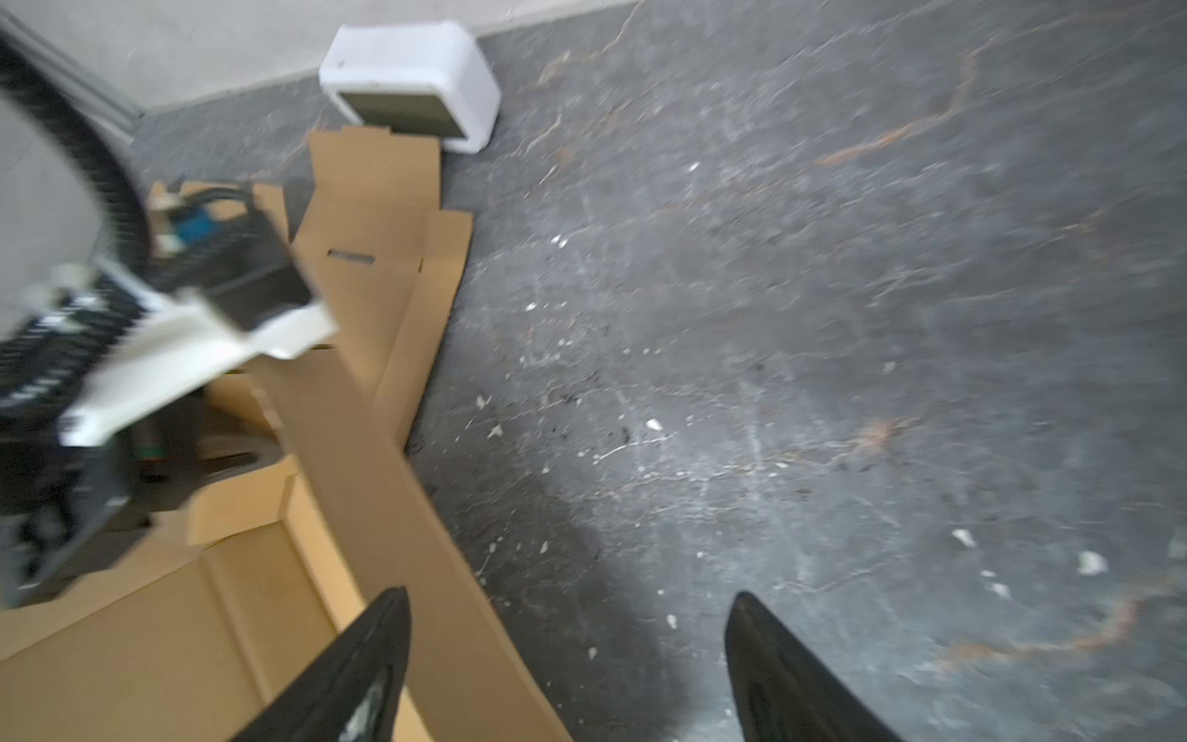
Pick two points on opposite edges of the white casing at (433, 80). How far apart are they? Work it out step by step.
Physical span ≈ 13.7 cm
Opposite edges: (329, 51), (500, 100)
Span in the image = √((500 − 329)² + (100 − 51)²) = 178 px
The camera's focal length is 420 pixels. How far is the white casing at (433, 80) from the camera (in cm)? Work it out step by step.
Depth = focal length × physical span / span in the image = 420 × 13.7 / 178 = 32.3 cm
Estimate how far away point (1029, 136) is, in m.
0.241
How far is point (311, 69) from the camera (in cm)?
47.8
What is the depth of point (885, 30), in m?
0.282
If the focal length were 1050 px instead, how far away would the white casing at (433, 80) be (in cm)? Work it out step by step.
Depth = focal length × physical span / span in the image = 1050 × 13.7 / 178 = 80.8 cm
